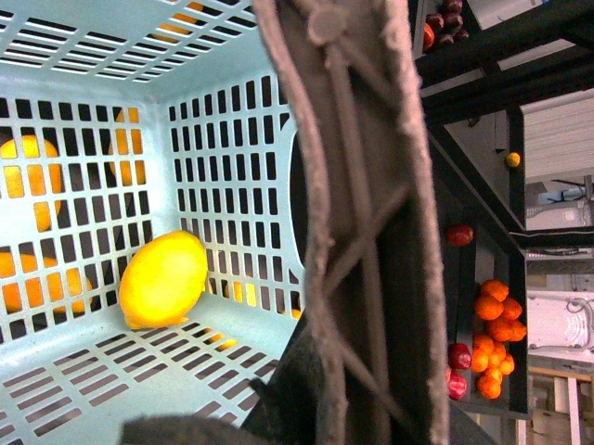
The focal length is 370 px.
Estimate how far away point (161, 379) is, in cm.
25.3
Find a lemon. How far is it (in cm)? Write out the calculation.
Pixel: (162, 279)
Edge pixels: (158, 237), (168, 325)
Size in pixels = sqrt((168 - 158)^2 + (325 - 237)^2) = 89 px
Physical size ≈ 7.5 cm
Depth = focal length * physical size / size in pixels = 370 * 7.5 / 89 = 31.2 cm
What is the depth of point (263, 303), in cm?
32.2
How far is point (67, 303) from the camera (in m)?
0.28
